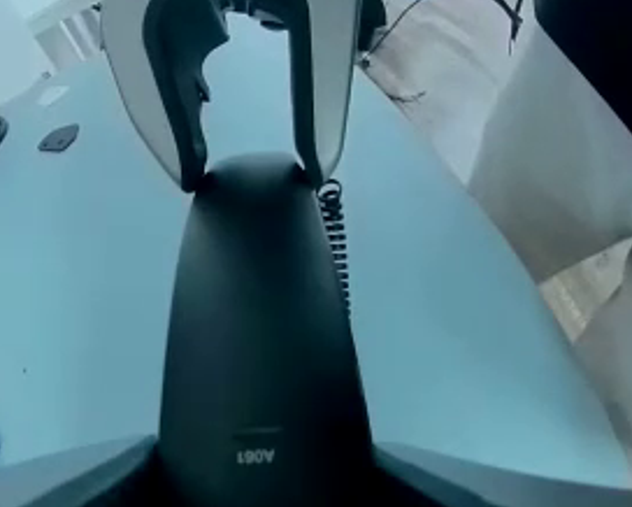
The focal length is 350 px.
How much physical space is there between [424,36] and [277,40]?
183.5 cm

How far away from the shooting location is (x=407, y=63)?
174.5cm

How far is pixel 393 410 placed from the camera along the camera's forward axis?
0.696ft

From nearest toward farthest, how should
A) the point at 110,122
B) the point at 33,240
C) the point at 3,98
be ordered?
the point at 33,240 → the point at 110,122 → the point at 3,98

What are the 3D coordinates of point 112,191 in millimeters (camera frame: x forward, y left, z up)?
(330, 213, 68)

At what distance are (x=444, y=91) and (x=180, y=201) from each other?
5.501 ft

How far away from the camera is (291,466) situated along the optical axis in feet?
0.257

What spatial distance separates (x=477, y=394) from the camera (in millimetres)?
214

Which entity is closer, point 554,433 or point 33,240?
point 554,433

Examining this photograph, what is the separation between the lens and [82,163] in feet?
1.185

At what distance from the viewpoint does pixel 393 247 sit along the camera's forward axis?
274 mm

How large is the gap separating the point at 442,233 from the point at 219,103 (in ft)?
0.949

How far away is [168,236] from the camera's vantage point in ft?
0.962

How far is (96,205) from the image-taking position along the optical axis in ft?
1.058

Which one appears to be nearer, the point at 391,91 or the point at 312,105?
the point at 312,105

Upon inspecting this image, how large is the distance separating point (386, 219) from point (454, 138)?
1386 millimetres

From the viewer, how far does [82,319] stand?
255mm

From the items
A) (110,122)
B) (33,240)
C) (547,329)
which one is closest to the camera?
(547,329)

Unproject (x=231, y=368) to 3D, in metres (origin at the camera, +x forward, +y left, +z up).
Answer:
(0.094, 0.023, -0.033)

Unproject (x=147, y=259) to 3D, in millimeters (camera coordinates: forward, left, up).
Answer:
(283, 146, -4)

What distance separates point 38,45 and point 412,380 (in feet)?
4.128

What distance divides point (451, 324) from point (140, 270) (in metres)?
0.250

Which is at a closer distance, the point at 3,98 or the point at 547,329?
the point at 547,329
